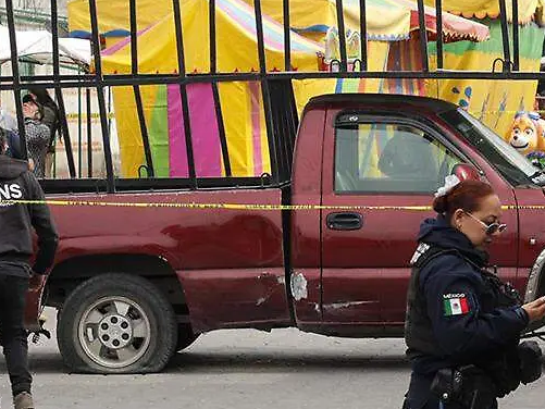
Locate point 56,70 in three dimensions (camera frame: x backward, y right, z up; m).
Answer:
(-13.01, -1.54, 0.96)

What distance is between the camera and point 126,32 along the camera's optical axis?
64.7 ft

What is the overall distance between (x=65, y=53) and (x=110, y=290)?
11886 millimetres

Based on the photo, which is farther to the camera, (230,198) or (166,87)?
(166,87)

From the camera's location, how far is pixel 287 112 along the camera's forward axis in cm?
1386

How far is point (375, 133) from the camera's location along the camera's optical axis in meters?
12.4

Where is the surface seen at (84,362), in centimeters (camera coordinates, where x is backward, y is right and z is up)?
(-1281, -132, -111)

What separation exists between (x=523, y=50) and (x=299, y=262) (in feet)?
44.7

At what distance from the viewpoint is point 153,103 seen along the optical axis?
791 inches

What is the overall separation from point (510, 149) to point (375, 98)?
44.1 inches

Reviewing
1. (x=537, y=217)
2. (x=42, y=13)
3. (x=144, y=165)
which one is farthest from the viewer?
(x=42, y=13)

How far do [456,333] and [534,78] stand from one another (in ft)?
21.1

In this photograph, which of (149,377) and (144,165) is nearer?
(149,377)

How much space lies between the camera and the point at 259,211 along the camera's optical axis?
12.4m

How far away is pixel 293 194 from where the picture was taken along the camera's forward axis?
12.3 metres

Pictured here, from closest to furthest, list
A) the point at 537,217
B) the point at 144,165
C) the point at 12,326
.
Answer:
1. the point at 12,326
2. the point at 537,217
3. the point at 144,165

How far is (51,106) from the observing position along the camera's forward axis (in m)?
19.4

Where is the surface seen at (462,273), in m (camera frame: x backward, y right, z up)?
(-5.95, 0.63, -0.23)

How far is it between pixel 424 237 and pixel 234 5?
42.5ft

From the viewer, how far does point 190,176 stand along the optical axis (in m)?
13.0

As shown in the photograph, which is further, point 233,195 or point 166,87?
point 166,87

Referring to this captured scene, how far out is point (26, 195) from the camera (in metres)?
10.3

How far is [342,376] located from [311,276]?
802mm
